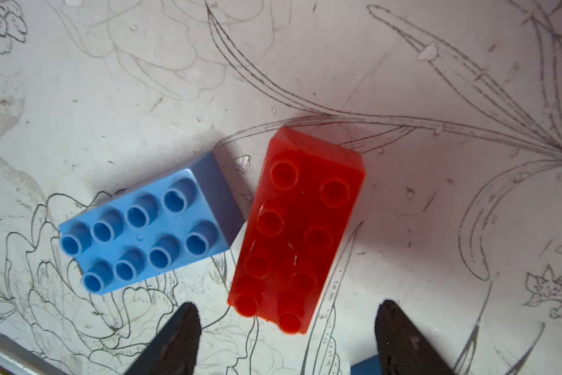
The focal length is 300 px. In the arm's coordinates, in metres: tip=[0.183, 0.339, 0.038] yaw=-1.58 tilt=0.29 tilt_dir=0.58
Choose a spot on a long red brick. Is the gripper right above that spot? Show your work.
Long red brick: at (296, 230)
Where the gripper would land: (293, 298)
Offset right in the image ≈ 0.001 m
Offset up in the image ≈ 0.024 m
Image right, in the arm's axes = (cos(yaw), sin(yaw)) = (cos(-1.58), sin(-1.58)) = (-0.009, -1.000)
Image up, in the arm's axes = (-sin(yaw), cos(yaw)) = (1.000, -0.009)
Move = offset right · image right + offset up · image up = 0.001 · (-0.009, -1.000) + 0.024 · (1.000, -0.009) = (0.024, -0.001) m
Goal = tip + move = (0.183, 0.339) + (0.024, -0.001) = (0.207, 0.338) m
Distance to move = √(0.024² + (-0.001)²) = 0.024 m
Lined up (within 0.02 m)? 0.024 ≥ 0.02, so no
